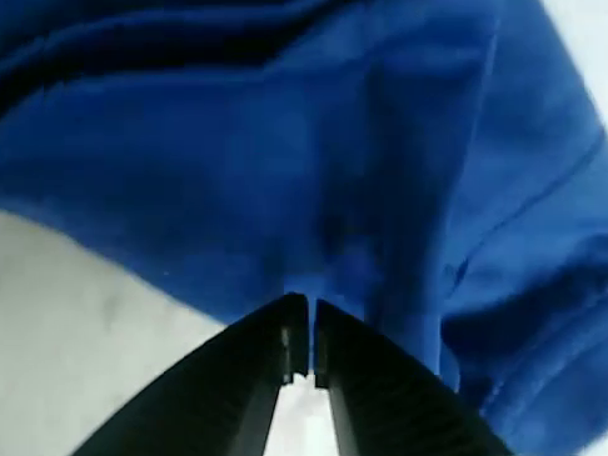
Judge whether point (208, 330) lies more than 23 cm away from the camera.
no
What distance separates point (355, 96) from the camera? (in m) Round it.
0.13
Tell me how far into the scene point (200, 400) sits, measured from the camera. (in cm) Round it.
10
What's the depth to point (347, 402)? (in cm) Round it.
10
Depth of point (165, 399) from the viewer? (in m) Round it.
0.10
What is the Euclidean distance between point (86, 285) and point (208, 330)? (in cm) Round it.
3
